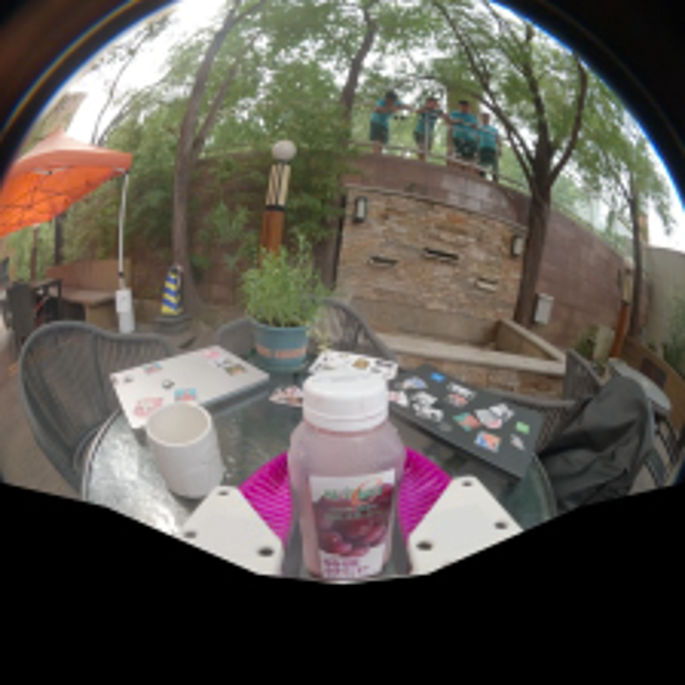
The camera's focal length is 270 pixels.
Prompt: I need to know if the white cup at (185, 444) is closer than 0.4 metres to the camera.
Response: yes

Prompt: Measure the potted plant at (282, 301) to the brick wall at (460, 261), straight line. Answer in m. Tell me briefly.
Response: Somewhere around 3.12 metres.

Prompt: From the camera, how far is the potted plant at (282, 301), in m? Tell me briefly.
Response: It's roughly 0.57 metres from the lens.

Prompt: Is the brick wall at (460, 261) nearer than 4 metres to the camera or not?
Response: yes

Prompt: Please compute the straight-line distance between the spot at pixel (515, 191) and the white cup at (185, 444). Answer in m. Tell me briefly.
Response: Straight line: 4.29 metres.

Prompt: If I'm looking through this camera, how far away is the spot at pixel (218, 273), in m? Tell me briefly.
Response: That's 3.17 metres.

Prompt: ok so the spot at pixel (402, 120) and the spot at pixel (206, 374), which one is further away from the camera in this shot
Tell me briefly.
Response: the spot at pixel (402, 120)

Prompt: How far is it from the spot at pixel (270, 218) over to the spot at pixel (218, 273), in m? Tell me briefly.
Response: Somewhere around 1.31 metres.

